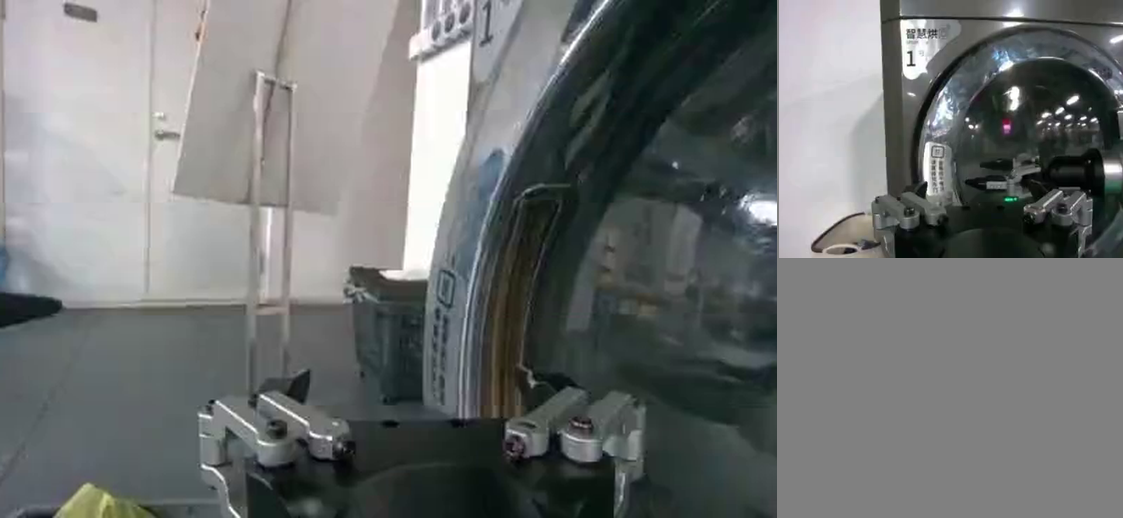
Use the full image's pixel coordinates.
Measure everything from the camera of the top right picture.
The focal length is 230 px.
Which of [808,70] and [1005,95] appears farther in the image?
[808,70]

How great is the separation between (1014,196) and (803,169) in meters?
1.216

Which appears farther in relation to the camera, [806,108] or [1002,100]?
[806,108]

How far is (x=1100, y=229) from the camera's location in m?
0.508

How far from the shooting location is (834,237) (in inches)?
37.37

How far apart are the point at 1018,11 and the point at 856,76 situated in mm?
977

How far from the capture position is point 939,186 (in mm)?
464

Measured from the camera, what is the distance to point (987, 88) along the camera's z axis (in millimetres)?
478

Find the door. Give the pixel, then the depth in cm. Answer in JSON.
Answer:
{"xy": [1025, 111], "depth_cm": 50.3}

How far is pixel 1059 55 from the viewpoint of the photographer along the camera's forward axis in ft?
1.588

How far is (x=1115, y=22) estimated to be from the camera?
534 millimetres

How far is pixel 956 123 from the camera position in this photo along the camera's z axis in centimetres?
47.3

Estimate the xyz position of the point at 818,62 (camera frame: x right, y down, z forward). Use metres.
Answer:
(-0.668, -0.334, 1.222)

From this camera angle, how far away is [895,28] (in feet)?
1.601

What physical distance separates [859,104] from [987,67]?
3.083 feet

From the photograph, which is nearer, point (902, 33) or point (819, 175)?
point (902, 33)

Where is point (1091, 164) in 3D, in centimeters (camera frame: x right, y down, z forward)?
(19.2, 4.9, 30.1)

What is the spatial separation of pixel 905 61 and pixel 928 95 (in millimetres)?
83
